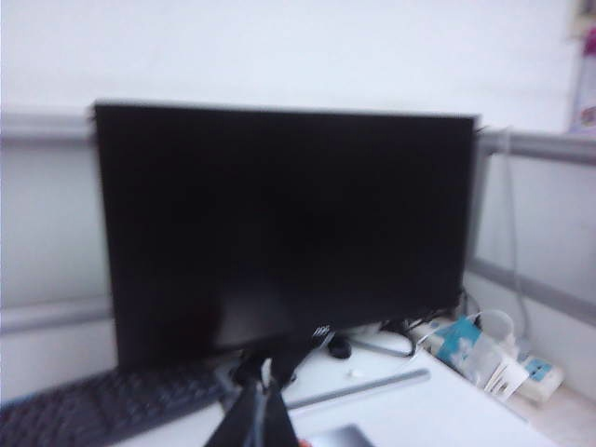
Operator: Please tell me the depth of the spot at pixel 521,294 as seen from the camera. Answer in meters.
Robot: about 0.815 meters
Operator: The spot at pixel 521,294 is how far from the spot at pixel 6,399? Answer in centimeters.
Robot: about 86.6 centimeters
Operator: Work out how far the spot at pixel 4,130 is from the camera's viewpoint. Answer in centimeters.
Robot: about 57.2 centimeters
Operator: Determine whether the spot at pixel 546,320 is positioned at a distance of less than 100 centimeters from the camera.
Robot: yes
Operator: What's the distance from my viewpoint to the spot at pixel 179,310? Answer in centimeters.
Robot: about 52.0 centimeters
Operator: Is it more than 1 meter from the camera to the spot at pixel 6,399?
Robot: no
